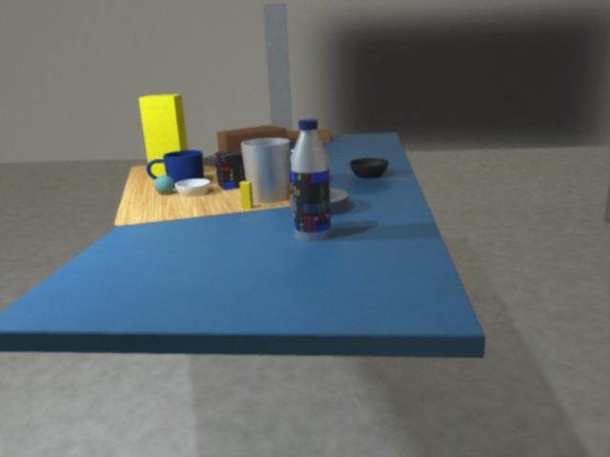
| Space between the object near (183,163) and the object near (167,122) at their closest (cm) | 2.8cm |
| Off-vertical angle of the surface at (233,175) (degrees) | 0 deg |
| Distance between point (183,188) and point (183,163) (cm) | 8.9cm |
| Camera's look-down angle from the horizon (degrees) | 19 deg |
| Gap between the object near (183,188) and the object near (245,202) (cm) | 14.4cm |
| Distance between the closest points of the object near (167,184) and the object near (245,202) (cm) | 21.1cm |
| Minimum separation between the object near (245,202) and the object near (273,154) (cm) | 2.8cm |
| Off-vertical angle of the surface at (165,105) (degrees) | 0 deg |
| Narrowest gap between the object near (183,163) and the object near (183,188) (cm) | 1.4cm |
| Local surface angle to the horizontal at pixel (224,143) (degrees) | 90 deg |
